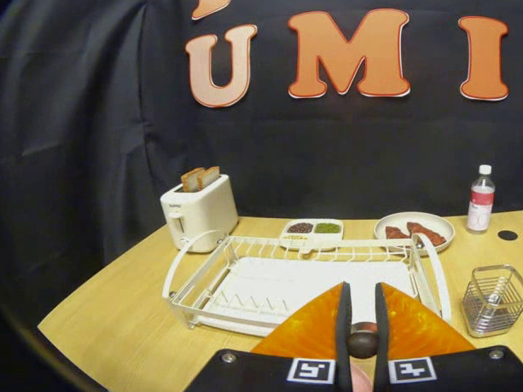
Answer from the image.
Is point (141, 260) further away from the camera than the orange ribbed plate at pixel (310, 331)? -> yes
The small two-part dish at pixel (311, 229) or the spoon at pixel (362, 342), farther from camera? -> the small two-part dish
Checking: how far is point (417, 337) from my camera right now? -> 81 millimeters
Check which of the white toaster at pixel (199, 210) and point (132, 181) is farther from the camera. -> point (132, 181)
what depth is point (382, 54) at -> 610 millimeters
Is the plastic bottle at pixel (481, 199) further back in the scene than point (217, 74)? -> no
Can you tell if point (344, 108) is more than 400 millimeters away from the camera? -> yes
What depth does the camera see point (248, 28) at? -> 740 millimeters
